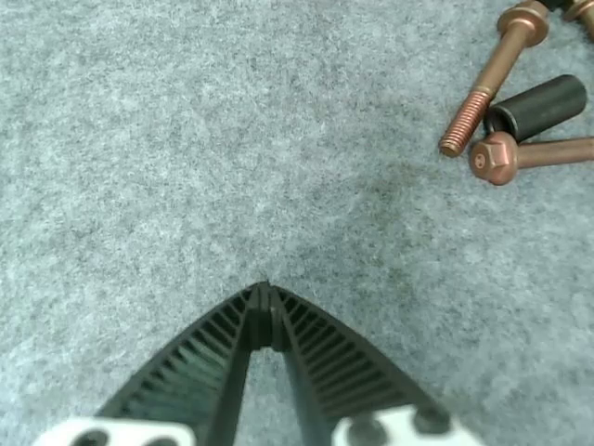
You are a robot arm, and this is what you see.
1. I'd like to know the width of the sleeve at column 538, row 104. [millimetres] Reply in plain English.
From the image, the width of the sleeve at column 538, row 104 is estimated at 17 millimetres.
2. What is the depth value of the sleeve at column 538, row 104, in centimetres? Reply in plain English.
The depth of the sleeve at column 538, row 104 is 16.2 centimetres.
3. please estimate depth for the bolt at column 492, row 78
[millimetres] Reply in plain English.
The camera sees the bolt at column 492, row 78 at a depth of 174 millimetres.
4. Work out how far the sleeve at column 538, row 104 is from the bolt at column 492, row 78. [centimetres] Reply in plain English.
Measured in 3D, the distance from the sleeve at column 538, row 104 to the bolt at column 492, row 78 is 2.2 centimetres.
